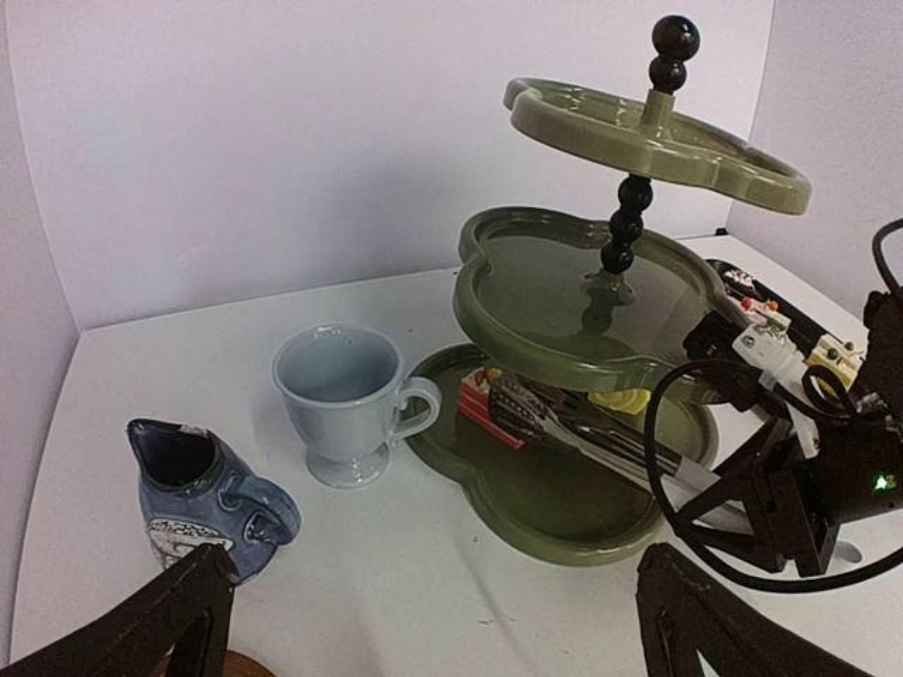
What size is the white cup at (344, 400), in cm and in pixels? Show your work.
Physical span ≈ 10.4 cm
Edge pixels: (286, 342), (391, 447)
Span in pixels = √((391 − 286)² + (447 − 342)²) = 148 px
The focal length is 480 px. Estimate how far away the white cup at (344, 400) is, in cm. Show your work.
Depth = focal length × physical span ÷ span in pixels = 480 × 10.4 ÷ 148 = 33.7 cm
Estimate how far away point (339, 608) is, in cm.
25.8
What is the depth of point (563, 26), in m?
0.511
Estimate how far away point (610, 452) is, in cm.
30.3
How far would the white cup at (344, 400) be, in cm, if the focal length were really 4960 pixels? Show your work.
Depth = focal length × physical span ÷ span in pixels = 4960 × 10.4 ÷ 148 = 348.5 cm
